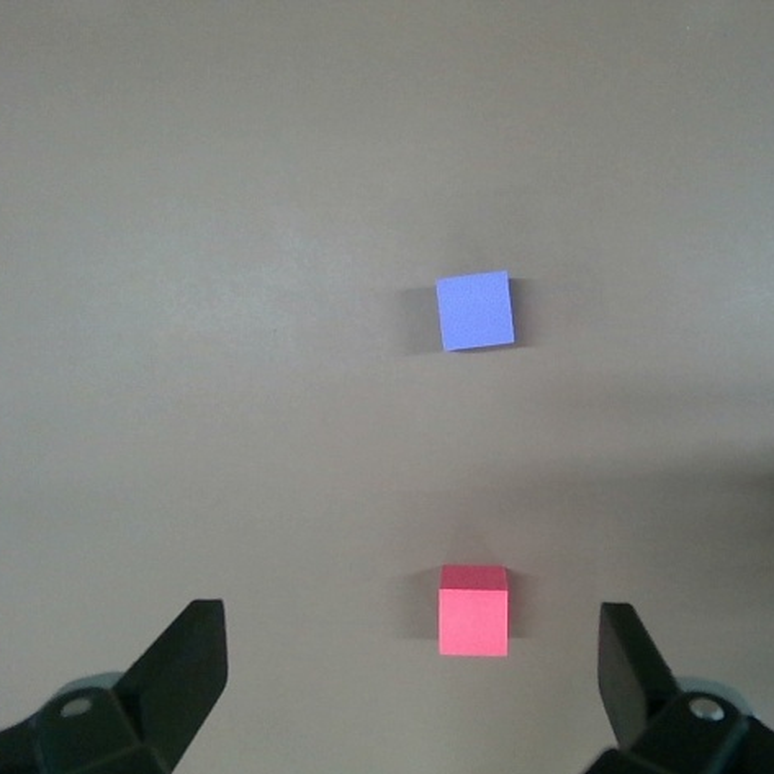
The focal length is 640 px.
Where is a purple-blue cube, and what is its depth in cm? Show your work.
Pixel: (473, 301)
Edges: (471, 275), (479, 347)
Size in the image = sqrt((479 - 471)^2 + (347 - 275)^2) = 72 px
True size ≈ 6.0 cm
Depth = focal length * true size / size in the image = 640 * 6.0 / 72 = 53.3 cm
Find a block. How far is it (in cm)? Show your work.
Pixel: (473, 589)
Edges: (473, 567), (473, 655)
Size in the image = 655 - 567 = 88 px
True size ≈ 7.8 cm
Depth = focal length * true size / size in the image = 640 * 7.8 / 88 = 56.7 cm
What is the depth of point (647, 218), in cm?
57.8
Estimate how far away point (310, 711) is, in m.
0.631
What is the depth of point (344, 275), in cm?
58.8
